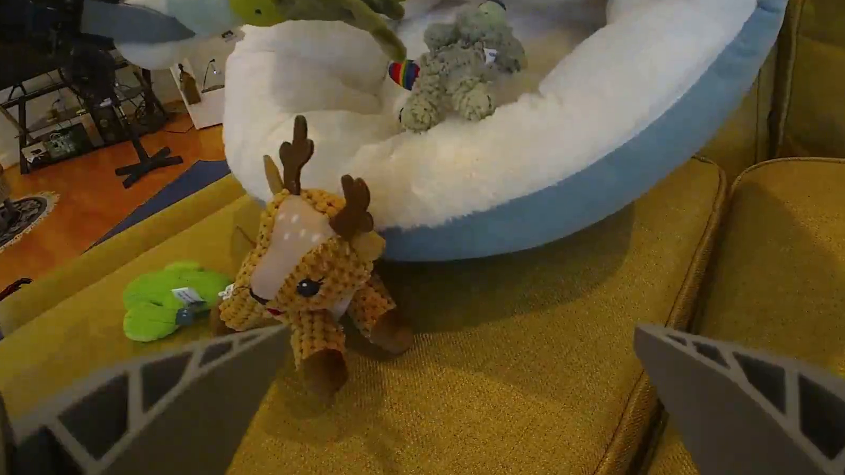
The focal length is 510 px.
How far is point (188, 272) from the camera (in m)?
0.416
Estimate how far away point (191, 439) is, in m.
0.073
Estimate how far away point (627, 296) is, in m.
0.357
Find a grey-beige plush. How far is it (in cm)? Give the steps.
Pixel: (465, 72)
Edge pixels: (412, 92), (519, 41)
Size in the image = √((519 − 412)² + (92 − 41)²) = 119 px
True size ≈ 9.0 cm
Depth = focal length × true size / size in the image = 510 × 9.0 / 119 = 38.6 cm
